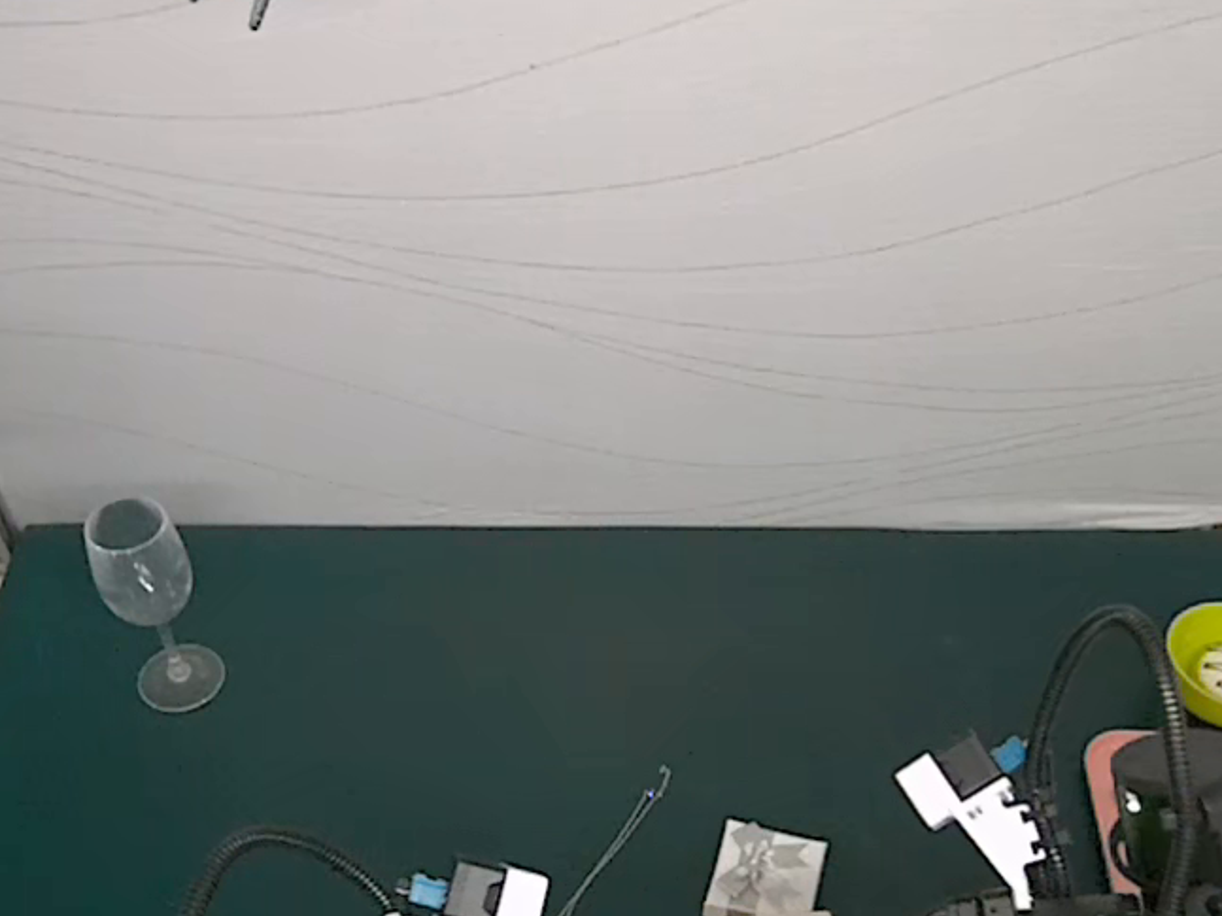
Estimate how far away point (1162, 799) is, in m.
0.597
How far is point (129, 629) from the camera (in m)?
1.055
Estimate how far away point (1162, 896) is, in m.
0.598
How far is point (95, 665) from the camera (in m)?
1.145
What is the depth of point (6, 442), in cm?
118.6
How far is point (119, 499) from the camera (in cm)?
101.2
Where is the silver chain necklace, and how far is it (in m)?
(582, 890), 1.012 m
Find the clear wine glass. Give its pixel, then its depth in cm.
(136, 550), 98.8 cm
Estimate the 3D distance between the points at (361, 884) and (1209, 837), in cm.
38.0
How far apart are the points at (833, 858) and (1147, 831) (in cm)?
41.1
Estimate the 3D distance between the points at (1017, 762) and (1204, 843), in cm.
11.4
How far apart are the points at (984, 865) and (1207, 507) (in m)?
0.755
